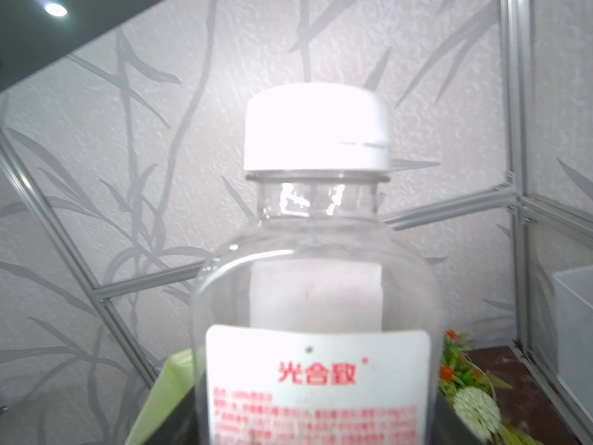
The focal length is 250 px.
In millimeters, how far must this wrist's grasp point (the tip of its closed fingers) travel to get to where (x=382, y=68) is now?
555

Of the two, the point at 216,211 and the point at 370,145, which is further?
the point at 216,211

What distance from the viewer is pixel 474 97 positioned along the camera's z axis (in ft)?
1.582

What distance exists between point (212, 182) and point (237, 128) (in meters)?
0.146

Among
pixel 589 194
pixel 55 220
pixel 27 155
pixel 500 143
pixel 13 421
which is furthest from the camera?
pixel 55 220

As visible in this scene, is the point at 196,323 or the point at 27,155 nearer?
the point at 196,323

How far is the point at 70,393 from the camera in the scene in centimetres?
74.3

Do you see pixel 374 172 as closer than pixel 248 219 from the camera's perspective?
Yes

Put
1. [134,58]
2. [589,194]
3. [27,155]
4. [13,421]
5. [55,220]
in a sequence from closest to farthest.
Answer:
[589,194], [134,58], [13,421], [27,155], [55,220]

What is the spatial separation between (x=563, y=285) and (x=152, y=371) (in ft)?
3.832

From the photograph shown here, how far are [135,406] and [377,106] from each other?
46.73 inches

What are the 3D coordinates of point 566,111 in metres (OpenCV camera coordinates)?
(0.431, -0.165, 0.378)

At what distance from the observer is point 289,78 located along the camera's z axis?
537mm

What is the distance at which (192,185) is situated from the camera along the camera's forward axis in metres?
0.671

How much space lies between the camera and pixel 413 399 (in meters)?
0.054

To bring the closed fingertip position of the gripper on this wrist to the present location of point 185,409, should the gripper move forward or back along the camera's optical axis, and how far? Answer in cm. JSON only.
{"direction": "back", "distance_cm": 2.7}

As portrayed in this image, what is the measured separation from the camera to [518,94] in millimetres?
445

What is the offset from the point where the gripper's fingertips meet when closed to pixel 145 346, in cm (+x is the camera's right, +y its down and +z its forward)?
(-53.9, 36.3, 82.5)

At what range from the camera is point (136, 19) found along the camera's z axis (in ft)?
1.808

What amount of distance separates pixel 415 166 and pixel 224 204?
0.481 meters

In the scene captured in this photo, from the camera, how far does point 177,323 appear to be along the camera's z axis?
2.799ft

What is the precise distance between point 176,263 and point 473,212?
80.1 centimetres

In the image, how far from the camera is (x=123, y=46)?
0.577 meters

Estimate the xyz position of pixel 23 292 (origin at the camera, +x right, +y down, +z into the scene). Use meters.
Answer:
(-0.723, 0.173, 0.702)

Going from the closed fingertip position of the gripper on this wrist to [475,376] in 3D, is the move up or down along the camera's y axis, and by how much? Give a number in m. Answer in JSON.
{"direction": "down", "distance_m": 0.220}

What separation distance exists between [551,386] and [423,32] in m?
0.774

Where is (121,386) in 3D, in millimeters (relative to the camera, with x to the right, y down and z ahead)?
(-583, 513, 865)
